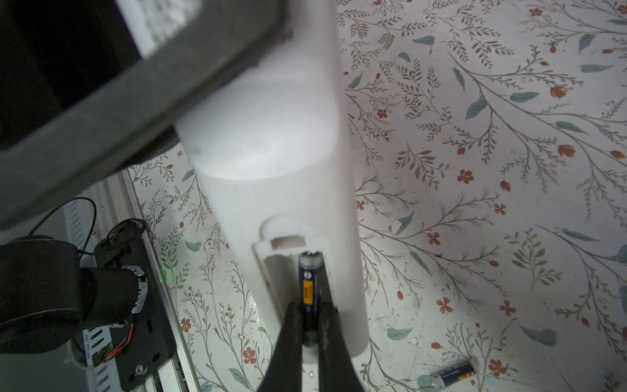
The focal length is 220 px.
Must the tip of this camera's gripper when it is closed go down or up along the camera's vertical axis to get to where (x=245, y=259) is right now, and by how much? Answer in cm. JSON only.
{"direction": "up", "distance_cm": 2.9}

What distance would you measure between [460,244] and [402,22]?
1.073 feet

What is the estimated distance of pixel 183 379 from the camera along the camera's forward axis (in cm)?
25.7

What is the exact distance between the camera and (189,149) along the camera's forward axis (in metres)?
0.060

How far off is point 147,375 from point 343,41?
512 millimetres

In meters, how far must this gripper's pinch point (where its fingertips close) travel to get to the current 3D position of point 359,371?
0.179

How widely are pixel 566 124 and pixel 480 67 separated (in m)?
0.116

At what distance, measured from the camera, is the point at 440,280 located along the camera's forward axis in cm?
22.8

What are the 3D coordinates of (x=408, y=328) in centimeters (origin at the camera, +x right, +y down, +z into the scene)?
(9.8, 13.1, 22.1)

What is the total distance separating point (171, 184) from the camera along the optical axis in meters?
0.349

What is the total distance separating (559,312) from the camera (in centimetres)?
20.0

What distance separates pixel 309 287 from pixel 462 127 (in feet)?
0.956

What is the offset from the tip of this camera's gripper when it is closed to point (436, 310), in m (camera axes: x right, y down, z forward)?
(0.128, 0.063, 0.127)

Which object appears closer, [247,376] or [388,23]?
[247,376]

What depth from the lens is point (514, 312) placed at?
0.680 feet

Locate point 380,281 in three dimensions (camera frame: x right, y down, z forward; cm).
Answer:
(7.6, 9.3, 24.1)

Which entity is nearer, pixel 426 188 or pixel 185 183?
pixel 426 188

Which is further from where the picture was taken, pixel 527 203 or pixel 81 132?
pixel 527 203

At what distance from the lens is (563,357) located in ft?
0.624

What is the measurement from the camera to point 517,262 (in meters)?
0.219

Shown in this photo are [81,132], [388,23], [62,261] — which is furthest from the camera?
[388,23]

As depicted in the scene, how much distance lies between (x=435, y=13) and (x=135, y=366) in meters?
0.612

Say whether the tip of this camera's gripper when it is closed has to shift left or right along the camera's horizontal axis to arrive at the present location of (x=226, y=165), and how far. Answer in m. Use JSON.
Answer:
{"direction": "left", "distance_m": 0.022}

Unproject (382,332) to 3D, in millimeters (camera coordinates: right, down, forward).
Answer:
(73, 136, 225)

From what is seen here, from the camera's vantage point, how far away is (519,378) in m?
0.192

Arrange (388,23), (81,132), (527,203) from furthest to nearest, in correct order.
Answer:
(388,23)
(527,203)
(81,132)

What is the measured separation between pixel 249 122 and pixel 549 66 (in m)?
0.405
